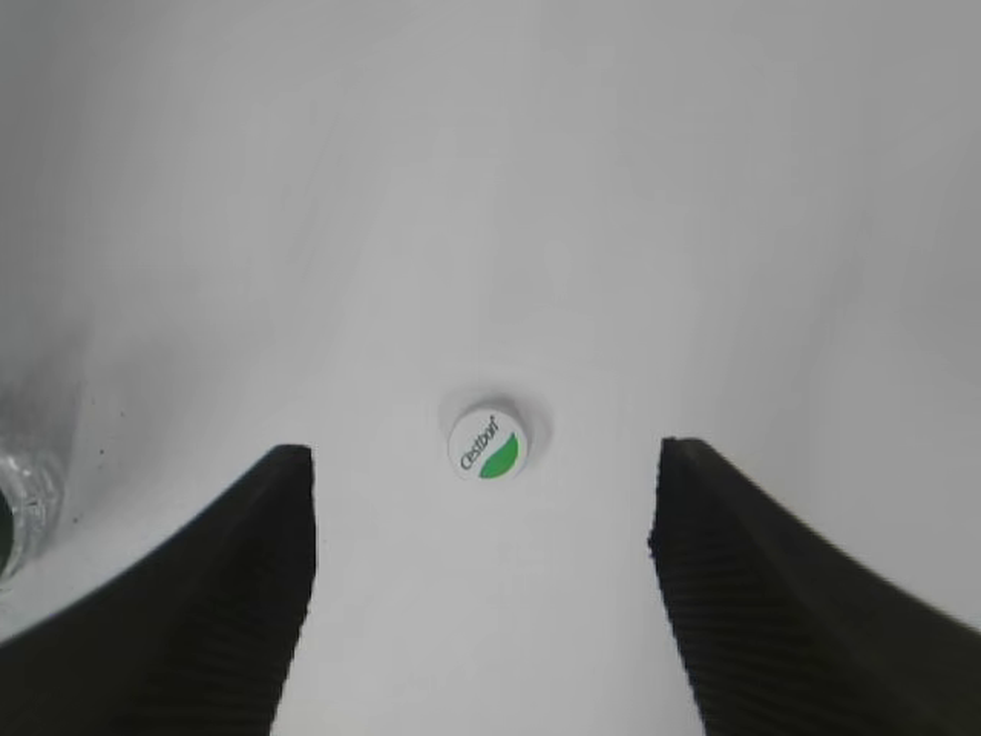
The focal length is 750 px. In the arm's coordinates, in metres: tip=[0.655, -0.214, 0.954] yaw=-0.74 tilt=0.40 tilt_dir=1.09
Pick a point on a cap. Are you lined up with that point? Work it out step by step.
Cap: at (488, 442)
Spot straight below the gripper: (527, 382)
Error right in the image: about -0.016 m
Error up in the image: about -0.024 m
Image right, in the arm's axes = (cos(yaw), sin(yaw)) = (cos(-0.74), sin(-0.74)) = (0.738, -0.674)
Image up, in the arm's axes = (-sin(yaw), cos(yaw)) = (0.674, 0.738)
Move = error right * image right + error up * image up = -0.016 * (0.738, -0.674) + (-0.024) * (0.674, 0.738) = (-0.028, -0.007) m
Target = tip + move = (0.655, -0.214) + (-0.028, -0.007) = (0.627, -0.221) m
Length of the move = sqrt((-0.028)^2 + (-0.007)^2) = 0.029 m
Lined up (within 0.02 m)? 0.029 >= 0.02, so no
